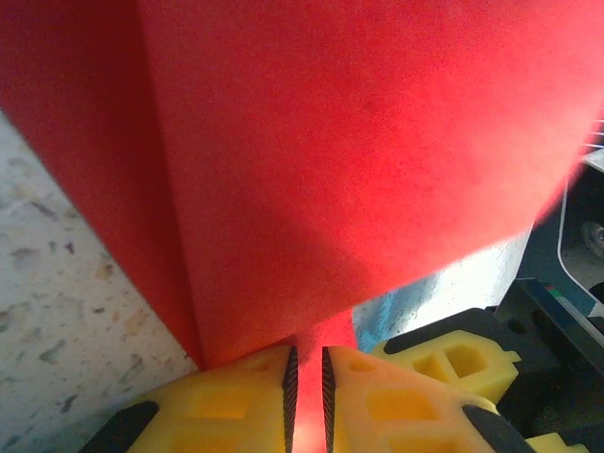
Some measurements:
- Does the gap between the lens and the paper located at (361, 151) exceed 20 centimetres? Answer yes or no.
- no
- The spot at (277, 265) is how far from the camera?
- approximately 8 centimetres
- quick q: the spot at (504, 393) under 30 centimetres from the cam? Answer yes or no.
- yes
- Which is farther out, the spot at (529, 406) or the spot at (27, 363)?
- the spot at (529, 406)
